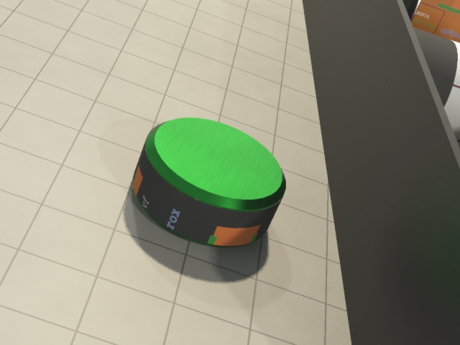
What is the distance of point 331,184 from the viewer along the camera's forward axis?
0.588m

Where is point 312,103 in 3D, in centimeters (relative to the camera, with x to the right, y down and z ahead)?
(6.3, -5.3, 68.5)

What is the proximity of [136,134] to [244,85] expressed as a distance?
5.36 inches

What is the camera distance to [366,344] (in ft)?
1.471

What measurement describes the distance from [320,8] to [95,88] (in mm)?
263

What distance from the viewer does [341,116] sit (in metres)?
0.614

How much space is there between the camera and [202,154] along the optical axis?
1.648 feet

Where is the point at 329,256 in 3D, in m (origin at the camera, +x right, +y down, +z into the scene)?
(0.059, 0.050, 0.527)

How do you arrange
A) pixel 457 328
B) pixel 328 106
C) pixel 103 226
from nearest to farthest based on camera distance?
1. pixel 457 328
2. pixel 103 226
3. pixel 328 106

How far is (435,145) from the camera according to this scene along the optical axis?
0.439 meters

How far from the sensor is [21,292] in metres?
0.417

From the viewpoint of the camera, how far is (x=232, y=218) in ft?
1.577

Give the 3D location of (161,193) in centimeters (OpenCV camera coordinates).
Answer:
(-3.7, 1.1, 48.3)

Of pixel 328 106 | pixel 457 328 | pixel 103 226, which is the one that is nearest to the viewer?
pixel 457 328

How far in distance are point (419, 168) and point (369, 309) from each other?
7.7 centimetres

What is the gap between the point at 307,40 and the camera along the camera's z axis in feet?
2.572

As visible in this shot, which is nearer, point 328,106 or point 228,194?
point 228,194

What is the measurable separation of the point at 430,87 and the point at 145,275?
0.587ft

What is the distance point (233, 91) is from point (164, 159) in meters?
0.183

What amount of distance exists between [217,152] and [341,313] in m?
0.114

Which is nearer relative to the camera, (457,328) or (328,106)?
(457,328)

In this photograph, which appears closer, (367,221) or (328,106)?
(367,221)

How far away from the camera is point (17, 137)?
0.516m
